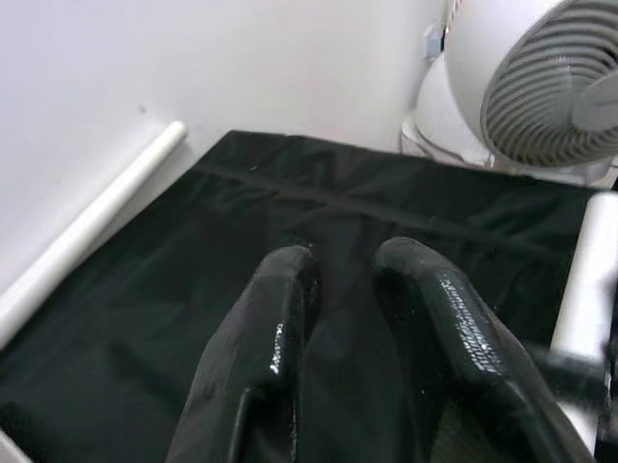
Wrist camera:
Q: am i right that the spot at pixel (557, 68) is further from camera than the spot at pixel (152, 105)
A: No
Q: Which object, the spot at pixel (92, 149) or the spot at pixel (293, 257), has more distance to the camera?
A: spot at pixel (92, 149)
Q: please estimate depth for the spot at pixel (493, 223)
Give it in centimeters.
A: 41.7
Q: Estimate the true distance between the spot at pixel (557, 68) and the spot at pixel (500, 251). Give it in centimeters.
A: 19.6
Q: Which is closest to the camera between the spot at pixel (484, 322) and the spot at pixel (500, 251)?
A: spot at pixel (484, 322)
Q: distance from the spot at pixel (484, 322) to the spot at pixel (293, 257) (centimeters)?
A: 4.0
